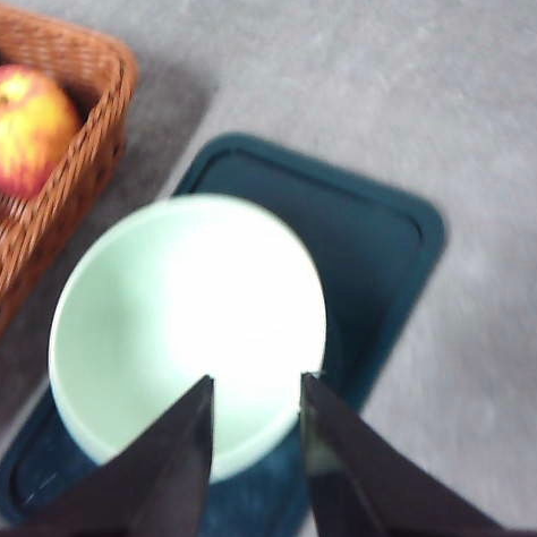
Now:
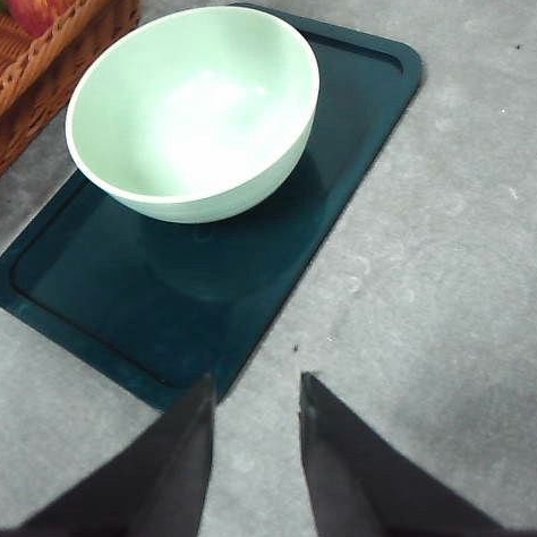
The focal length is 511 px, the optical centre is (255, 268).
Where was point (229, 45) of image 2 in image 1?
[223, 234]
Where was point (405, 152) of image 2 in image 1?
[427, 343]
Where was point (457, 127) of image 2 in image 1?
[486, 311]
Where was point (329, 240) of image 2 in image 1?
hidden
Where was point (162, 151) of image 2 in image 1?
[158, 344]
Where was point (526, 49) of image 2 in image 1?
out of view
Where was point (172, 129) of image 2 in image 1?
[168, 316]
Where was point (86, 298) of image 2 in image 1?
hidden
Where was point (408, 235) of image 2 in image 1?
[433, 456]
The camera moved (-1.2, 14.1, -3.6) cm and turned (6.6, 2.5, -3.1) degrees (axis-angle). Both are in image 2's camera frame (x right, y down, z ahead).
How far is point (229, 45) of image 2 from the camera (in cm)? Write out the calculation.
In image 1: (223, 234)
Lens distortion: small
Without the rotation = (223, 234) rotated by (-6.6, -2.5, 3.1) degrees = (201, 291)
Parallax in y = 291 - 45 = 246 px
Pixels from centre = 291 - 268 = 23 px
Depth = (focal length * move down - pixels from centre * move ahead) / parallax = (511 * 14.1 - 23 * (-3.6)) / 246 = (7205.1 - (-82.8)) / 246 = 7287.9 / 246 = 29.6 cm
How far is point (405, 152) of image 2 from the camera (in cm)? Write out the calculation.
In image 1: (427, 343)
Lens distortion: small
Without the rotation = (427, 343) rotated by (-6.6, -2.5, 3.1) degrees = (401, 412)
Parallax in y = 412 - 152 = 260 px
Pixels from centre = 412 - 268 = 144 px
Depth = (focal length * move down - pixels from centre * move ahead) / parallax = (511 * 14.1 - 144 * (-3.6)) / 260 = (7205.1 - (-518.4)) / 260 = 7723.5 / 260 = 29.7 cm
